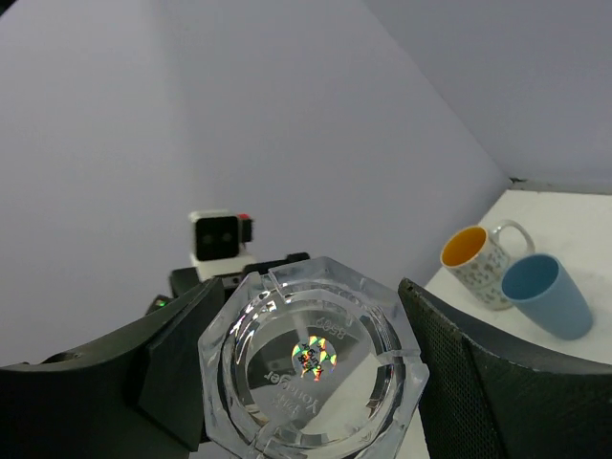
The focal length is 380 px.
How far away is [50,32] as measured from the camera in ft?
2.07

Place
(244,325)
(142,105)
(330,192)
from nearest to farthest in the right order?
(244,325) → (142,105) → (330,192)

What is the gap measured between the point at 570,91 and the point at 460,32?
0.638 feet

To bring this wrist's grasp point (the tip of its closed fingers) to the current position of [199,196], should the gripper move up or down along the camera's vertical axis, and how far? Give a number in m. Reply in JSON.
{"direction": "up", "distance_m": 0.092}

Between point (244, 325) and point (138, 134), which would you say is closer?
point (244, 325)

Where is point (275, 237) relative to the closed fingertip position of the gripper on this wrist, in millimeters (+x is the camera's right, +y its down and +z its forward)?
(-75, -13, 615)

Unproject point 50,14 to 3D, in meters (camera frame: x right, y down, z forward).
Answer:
(-0.444, -0.372, 0.627)

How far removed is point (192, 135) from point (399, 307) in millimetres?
674

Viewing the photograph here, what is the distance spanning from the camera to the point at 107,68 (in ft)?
2.15

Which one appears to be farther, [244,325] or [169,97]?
[169,97]

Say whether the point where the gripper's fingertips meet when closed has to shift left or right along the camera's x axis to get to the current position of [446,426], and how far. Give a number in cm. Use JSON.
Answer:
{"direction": "right", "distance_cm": 2.2}

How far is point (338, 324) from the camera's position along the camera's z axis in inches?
4.55

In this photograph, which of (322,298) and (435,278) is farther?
(435,278)

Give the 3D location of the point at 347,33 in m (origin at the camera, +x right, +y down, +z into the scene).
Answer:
(0.067, -0.397, 0.737)

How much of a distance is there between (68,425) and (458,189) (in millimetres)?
886

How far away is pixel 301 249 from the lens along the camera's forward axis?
0.78 meters

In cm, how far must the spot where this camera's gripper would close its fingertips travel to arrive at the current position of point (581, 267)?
56.6

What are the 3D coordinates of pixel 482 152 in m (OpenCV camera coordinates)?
(0.381, -0.187, 0.843)

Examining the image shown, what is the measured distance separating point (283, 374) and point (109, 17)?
765 millimetres

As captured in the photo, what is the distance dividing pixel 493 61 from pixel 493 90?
2.53 inches

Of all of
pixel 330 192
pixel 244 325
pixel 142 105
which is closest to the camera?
pixel 244 325

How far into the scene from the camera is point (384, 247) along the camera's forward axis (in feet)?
2.70

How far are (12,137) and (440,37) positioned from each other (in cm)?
76.4

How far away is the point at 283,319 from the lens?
0.382 feet

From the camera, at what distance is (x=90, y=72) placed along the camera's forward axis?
65.1cm

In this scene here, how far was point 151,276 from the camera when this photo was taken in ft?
2.37

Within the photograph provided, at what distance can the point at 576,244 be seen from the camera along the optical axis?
585 millimetres
